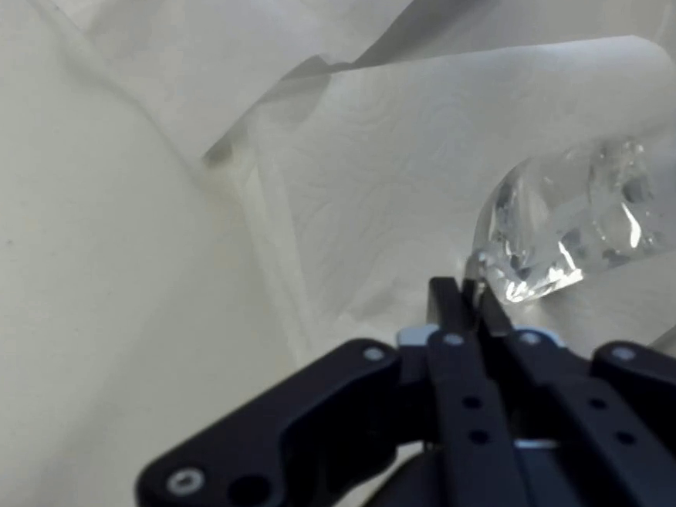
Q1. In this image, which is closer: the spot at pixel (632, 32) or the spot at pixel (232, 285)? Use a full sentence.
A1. Between the spot at pixel (632, 32) and the spot at pixel (232, 285), the lens is nearest to the spot at pixel (232, 285).

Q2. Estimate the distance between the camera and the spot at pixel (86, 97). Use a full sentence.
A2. Measured from the camera, the spot at pixel (86, 97) is 21.0 cm away.

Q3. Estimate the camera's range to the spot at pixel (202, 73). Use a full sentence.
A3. The depth at the spot at pixel (202, 73) is 20.8 cm.

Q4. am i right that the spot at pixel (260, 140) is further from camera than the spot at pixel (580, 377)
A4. yes

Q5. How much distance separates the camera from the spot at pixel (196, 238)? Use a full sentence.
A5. Seen from the camera, the spot at pixel (196, 238) lies at a depth of 21.7 cm.

